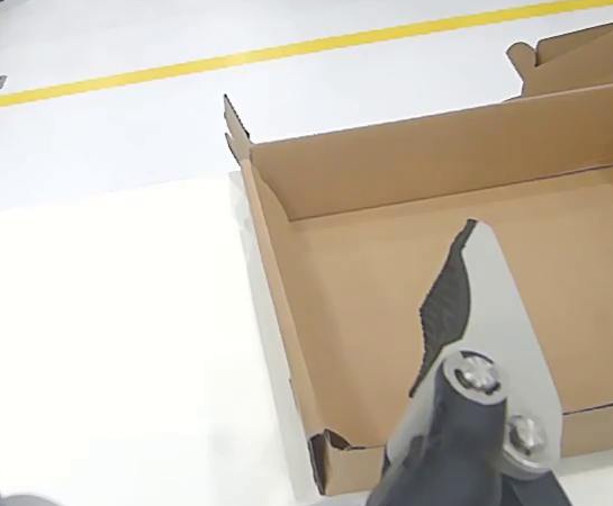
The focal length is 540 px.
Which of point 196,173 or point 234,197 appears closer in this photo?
point 234,197

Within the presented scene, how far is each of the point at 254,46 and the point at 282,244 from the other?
1.979 meters

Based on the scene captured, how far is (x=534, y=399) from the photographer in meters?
0.096

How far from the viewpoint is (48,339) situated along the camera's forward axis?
0.365m

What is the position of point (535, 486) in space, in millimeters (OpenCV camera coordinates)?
(34, 35, 92)

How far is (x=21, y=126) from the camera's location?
1821 millimetres

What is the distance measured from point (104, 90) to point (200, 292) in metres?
1.830

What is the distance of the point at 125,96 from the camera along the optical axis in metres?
1.925

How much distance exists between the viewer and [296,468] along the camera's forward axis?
1.033 ft

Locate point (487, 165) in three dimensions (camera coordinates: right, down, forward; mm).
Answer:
(138, -68, 450)

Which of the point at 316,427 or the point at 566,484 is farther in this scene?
the point at 566,484

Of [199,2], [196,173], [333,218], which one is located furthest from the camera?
[199,2]

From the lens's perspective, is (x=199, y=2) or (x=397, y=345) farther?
(x=199, y=2)

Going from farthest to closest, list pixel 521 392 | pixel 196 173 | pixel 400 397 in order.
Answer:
pixel 196 173
pixel 400 397
pixel 521 392

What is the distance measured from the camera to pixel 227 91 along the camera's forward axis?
1.918 metres

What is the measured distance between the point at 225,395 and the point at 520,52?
525 mm

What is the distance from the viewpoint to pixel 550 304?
1.247 ft

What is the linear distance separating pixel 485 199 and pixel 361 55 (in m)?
1.739

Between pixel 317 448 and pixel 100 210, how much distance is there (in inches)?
11.67

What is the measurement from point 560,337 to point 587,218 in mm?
115

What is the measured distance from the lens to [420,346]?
0.359m

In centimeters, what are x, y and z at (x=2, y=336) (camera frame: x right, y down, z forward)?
(-21.9, 6.4, 36.4)

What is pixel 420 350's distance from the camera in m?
0.356
